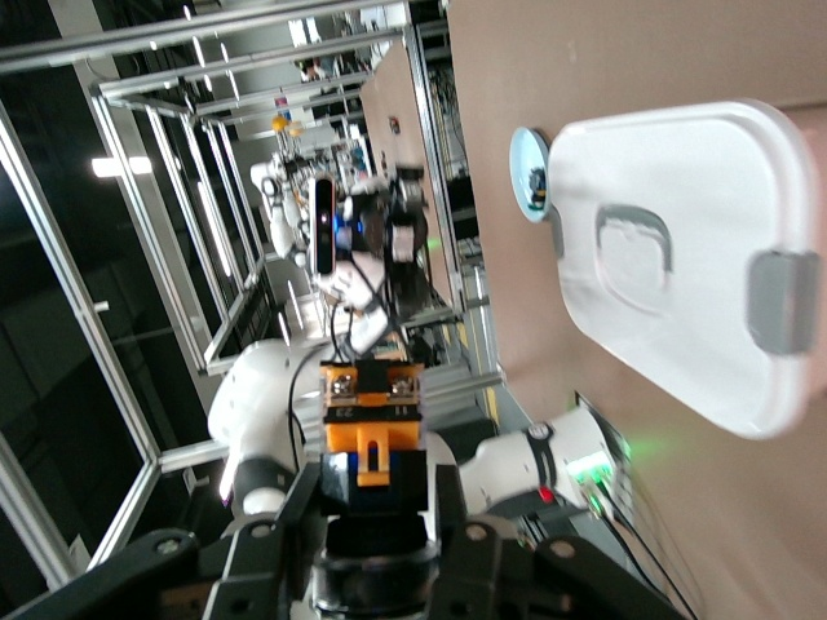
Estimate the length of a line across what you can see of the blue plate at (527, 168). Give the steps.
Real span ≈ 18.5 cm
Edges: (527, 128), (531, 221)
Span in pixels = √((531 − 527)² + (221 − 128)²) = 93 px
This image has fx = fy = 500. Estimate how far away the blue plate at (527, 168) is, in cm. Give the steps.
Depth = focal length × real span ÷ span in pixels = 500 × 18.5 ÷ 93 = 99.5 cm
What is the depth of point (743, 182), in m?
0.305
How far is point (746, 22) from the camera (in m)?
0.455
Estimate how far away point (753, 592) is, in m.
0.638
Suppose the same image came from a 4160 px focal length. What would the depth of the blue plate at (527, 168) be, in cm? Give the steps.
Depth = focal length × real span ÷ span in pixels = 4160 × 18.5 ÷ 93 = 827.5 cm
